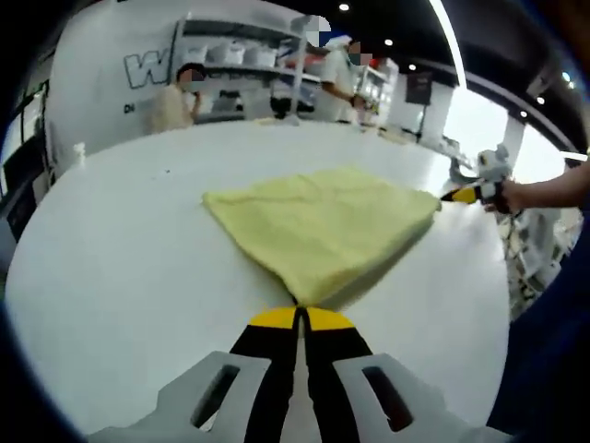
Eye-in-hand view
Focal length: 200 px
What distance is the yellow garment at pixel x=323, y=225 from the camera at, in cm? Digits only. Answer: 22.2
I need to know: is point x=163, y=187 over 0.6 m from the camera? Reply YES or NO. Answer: NO
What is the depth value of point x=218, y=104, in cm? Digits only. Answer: 207.7
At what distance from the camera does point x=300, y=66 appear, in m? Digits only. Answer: 1.886
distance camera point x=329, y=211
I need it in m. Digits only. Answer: 0.255
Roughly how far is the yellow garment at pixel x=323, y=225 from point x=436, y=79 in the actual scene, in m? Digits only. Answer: 6.056
